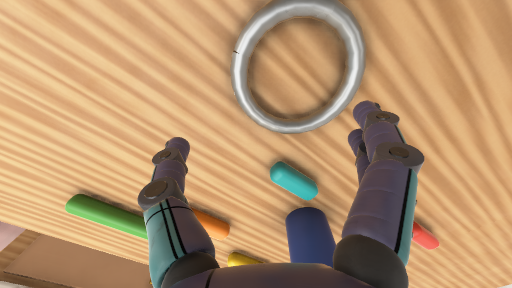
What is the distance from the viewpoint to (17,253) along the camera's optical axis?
484 millimetres

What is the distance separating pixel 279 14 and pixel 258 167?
140mm

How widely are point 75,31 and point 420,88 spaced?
27.5 centimetres

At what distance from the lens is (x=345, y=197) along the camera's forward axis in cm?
22.8

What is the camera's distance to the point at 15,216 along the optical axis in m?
0.258

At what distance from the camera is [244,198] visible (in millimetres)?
232

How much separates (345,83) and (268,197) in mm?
155

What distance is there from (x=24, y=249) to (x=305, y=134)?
2.652 ft

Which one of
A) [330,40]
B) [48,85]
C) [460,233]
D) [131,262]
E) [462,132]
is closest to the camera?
[330,40]

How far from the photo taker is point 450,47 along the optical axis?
5.37 inches

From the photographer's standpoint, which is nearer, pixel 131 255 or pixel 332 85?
pixel 332 85

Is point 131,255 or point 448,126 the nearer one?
point 448,126

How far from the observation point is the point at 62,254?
52.8 cm

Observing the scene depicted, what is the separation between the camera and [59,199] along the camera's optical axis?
23.7 centimetres

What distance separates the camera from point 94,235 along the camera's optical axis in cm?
28.3

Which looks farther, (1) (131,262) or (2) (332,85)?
(1) (131,262)

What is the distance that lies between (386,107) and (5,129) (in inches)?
14.45

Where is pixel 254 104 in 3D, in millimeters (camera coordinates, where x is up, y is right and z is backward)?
(33, -1, -151)

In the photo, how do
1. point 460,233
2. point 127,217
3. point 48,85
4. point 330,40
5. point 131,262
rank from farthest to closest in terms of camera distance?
point 131,262, point 460,233, point 127,217, point 48,85, point 330,40

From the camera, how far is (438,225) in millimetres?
258

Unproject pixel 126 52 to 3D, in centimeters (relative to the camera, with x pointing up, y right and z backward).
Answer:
(7.1, -10.1, -14.1)

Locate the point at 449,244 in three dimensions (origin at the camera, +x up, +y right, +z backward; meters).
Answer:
(-0.158, 0.304, -0.285)

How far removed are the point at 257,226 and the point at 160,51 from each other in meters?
0.241
